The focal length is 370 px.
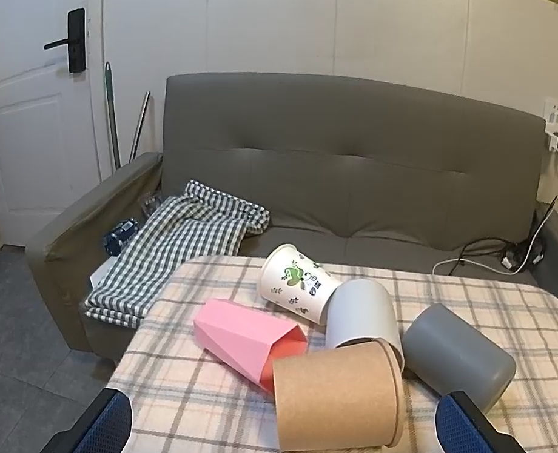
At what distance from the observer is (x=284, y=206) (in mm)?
1089

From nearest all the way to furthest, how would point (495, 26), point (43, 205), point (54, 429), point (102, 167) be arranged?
point (54, 429) → point (495, 26) → point (102, 167) → point (43, 205)

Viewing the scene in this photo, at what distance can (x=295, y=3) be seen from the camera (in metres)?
0.989

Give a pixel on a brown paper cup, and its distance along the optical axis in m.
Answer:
(336, 403), 0.226 m

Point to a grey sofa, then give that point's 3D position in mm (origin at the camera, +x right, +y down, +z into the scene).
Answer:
[357,163], at (218, -180, 1025)

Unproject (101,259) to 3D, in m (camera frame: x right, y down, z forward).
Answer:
(-0.463, 0.073, 0.897)

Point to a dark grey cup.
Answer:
[457,357]

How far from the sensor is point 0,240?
162.3 cm

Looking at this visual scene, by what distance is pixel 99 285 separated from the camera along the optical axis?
77.0 cm

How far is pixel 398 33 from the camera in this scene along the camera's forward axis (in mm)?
971

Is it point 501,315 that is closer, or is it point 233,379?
point 233,379

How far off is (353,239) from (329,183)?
17.2 cm

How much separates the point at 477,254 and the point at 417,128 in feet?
1.312

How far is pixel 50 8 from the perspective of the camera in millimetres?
1077

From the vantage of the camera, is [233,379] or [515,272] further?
[515,272]

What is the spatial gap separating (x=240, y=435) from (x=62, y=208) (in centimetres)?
152.0

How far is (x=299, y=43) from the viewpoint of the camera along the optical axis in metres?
1.040

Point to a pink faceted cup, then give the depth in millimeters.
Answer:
(245, 336), 304 millimeters

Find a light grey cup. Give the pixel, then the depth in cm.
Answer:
[361, 314], 31.8 cm

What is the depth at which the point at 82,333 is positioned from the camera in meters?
0.809

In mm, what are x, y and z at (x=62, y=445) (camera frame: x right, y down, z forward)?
(-53, 50, 67)

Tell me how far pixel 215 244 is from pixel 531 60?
1.104 metres

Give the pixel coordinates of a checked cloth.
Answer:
[175,242]
